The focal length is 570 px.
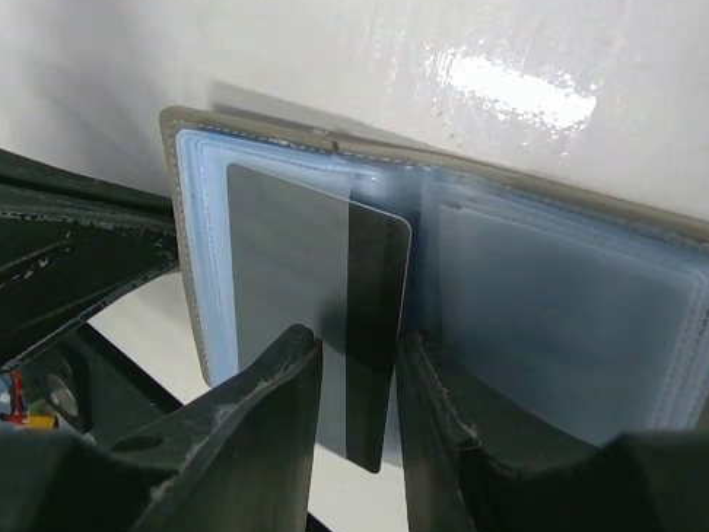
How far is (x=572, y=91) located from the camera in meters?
0.11

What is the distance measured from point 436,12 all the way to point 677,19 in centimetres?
4.5

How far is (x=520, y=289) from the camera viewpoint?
11.9 cm

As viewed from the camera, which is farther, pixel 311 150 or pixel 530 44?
pixel 311 150

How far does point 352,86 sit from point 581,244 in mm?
65

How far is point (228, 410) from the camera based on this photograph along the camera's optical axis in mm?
88

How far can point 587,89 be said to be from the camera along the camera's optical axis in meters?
0.10

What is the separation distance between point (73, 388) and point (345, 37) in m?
0.28

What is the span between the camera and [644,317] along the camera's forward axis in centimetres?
10.6

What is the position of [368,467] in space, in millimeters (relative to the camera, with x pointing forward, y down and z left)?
(169, 60, -4)

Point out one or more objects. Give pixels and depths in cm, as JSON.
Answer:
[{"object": "dark matte credit card", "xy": [375, 300], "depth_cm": 14.0}]

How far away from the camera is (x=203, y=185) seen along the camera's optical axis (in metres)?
0.16

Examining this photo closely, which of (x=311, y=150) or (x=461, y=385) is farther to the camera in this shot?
(x=311, y=150)

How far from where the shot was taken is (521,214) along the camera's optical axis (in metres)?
0.11

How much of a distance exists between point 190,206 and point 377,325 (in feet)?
0.21

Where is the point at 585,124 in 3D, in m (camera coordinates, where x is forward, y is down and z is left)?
(0.107, -0.027, -0.044)

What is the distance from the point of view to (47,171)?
178 mm

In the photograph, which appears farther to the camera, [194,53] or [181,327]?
[181,327]
